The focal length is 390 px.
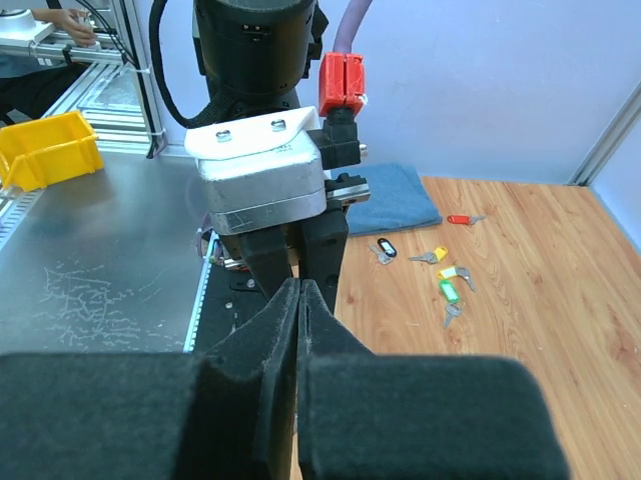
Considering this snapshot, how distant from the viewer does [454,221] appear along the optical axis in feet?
2.588

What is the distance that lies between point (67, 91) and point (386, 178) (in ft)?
2.827

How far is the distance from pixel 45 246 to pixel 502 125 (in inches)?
36.86

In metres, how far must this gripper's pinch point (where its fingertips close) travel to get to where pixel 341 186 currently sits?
0.066

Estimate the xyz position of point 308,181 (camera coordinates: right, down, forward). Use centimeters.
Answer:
(-0.3, -1.9, 13.2)

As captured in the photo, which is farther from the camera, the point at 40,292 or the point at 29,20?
the point at 29,20

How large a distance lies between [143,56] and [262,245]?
717 millimetres

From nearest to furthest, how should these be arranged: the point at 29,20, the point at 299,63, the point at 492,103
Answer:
the point at 299,63 → the point at 492,103 → the point at 29,20

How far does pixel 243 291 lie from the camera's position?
2.056ft

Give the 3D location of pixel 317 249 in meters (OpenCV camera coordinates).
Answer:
(0.000, 0.006, 0.191)

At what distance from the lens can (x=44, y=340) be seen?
54.3cm

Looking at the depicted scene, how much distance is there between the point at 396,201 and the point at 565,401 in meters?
0.433

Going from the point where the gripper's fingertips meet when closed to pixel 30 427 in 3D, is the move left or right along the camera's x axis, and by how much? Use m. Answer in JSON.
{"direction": "left", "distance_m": 0.016}

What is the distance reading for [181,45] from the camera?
0.735 metres

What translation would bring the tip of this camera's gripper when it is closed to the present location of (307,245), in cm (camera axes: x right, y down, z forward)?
(0.2, -1.6, 3.7)

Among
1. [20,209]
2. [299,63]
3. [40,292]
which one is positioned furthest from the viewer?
[20,209]

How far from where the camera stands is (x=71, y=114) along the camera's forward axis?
797mm

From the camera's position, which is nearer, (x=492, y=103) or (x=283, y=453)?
(x=283, y=453)

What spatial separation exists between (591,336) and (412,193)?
1.300 ft

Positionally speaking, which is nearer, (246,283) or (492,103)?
(246,283)

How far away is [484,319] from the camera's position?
634mm

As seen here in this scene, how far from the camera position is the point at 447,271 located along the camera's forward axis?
2.280ft

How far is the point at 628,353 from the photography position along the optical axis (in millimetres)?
613

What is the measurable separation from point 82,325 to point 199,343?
0.573ft

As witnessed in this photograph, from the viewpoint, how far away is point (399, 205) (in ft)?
2.547

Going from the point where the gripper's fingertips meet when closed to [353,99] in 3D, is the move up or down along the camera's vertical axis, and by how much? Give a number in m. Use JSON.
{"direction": "up", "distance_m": 0.068}

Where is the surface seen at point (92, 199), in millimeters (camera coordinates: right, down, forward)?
(-433, -74, 746)
